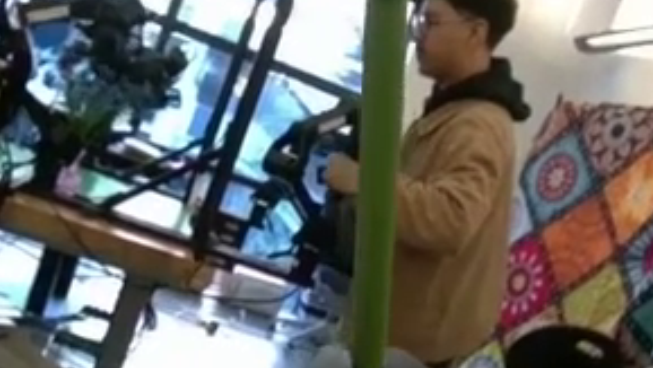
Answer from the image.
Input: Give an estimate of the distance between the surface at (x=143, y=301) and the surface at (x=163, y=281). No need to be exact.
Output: Around 0.06 meters.
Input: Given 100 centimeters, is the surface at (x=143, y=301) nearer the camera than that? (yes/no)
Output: No
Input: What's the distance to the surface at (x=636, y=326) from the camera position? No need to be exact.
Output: About 2.50 meters.
